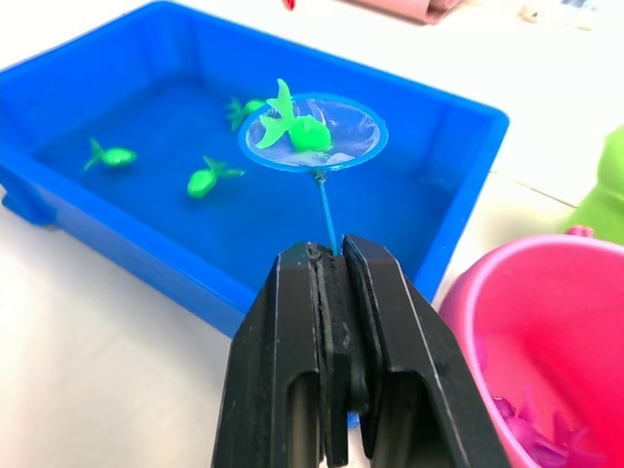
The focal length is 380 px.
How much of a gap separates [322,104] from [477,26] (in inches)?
16.24

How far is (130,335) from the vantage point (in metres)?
0.214

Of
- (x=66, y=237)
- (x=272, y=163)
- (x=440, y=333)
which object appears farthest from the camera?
(x=66, y=237)

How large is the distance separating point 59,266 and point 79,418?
97 millimetres

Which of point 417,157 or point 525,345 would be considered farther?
point 417,157

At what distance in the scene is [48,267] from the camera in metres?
0.238

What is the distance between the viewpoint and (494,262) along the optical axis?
0.147 m

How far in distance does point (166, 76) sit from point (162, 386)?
0.258 metres

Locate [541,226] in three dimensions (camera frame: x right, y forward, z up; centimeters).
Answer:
(16.7, 27.5, 0.3)

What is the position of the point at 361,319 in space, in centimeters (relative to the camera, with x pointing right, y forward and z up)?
(0.8, 6.6, -1.5)

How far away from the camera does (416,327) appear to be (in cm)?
6.2

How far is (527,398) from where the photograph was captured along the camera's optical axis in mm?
188

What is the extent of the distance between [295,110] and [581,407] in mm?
202

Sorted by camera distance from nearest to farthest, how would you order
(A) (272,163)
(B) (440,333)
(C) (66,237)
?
(B) (440,333) → (A) (272,163) → (C) (66,237)

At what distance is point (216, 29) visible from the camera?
0.294 metres

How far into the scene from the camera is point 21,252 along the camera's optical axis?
0.243 m

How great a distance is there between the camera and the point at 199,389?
19.7 centimetres

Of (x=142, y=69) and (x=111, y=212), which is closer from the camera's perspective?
(x=111, y=212)

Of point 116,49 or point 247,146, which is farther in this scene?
point 116,49

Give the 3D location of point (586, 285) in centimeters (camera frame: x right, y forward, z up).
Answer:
(11.8, 16.3, -2.4)

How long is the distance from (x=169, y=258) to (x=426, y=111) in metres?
0.188

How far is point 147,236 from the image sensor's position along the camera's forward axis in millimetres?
168

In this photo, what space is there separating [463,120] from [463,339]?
6.60 inches
